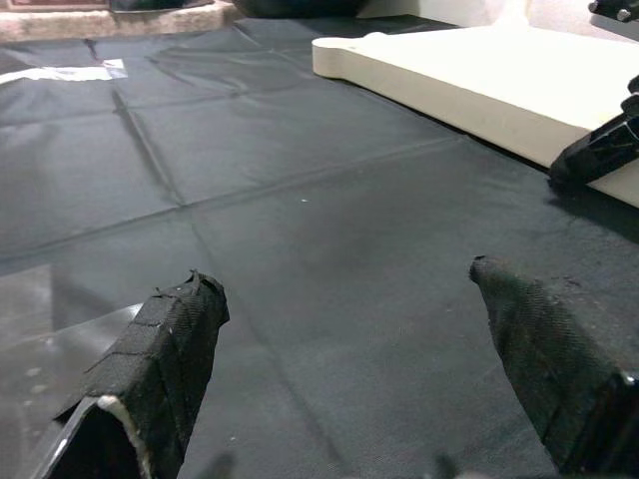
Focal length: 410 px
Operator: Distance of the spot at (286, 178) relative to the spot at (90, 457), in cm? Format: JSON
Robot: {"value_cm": 25.3}
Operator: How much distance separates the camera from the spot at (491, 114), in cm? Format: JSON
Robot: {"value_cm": 35.0}
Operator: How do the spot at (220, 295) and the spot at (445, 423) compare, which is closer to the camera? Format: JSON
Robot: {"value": "spot at (220, 295)"}
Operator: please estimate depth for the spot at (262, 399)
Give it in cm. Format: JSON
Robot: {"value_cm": 15.6}
